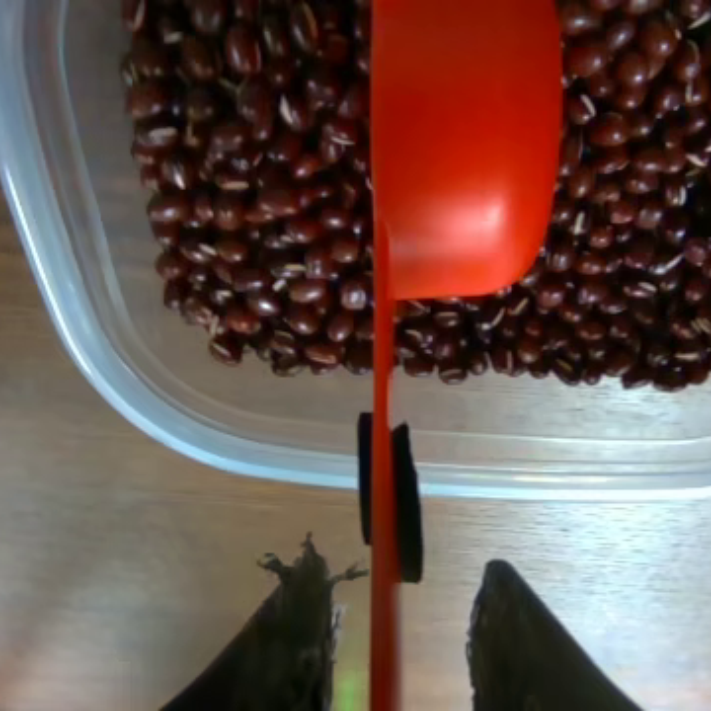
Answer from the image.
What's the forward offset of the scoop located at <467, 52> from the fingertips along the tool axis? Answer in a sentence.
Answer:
The remaining forward travel before the fingers are even with the scoop located at <467, 52> is 1.1 inches.
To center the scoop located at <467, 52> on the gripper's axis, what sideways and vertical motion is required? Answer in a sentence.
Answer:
Aligning the claw with the scoop located at <467, 52> in the gripper frame takes 0.3 inches right and 2.9 inches up.
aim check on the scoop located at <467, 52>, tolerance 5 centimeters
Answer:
No
